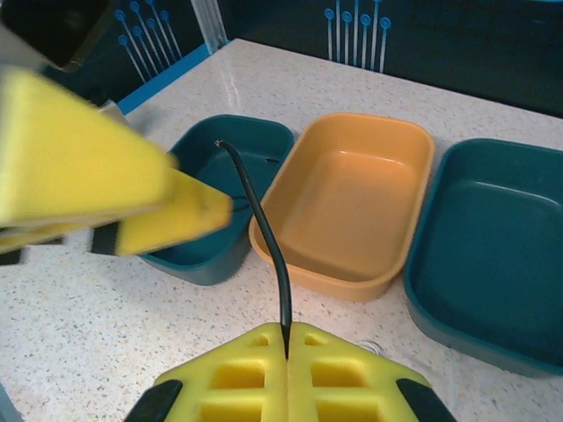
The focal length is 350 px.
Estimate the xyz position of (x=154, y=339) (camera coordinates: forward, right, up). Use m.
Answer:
(0.377, -0.141, -0.138)

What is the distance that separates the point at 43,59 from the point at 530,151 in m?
0.445

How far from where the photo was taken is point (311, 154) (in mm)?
476

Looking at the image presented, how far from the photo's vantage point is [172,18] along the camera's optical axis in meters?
0.742

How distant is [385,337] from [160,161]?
0.318m

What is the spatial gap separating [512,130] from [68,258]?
0.648m

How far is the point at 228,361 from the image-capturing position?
71mm

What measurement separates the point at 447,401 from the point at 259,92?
1.822ft

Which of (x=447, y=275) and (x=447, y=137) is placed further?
(x=447, y=137)

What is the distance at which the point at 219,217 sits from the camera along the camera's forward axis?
0.580 ft

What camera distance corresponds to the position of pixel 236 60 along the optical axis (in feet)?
2.414

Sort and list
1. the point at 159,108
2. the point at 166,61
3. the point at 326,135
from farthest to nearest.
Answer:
the point at 166,61, the point at 159,108, the point at 326,135

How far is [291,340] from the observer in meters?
0.079

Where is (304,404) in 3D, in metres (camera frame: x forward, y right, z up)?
(0.055, 0.004, -0.031)

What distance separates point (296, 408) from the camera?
55 millimetres

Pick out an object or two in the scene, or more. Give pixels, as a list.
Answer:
- black cable (265, 224)

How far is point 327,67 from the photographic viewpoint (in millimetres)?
663

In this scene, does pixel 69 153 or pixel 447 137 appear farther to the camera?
pixel 447 137
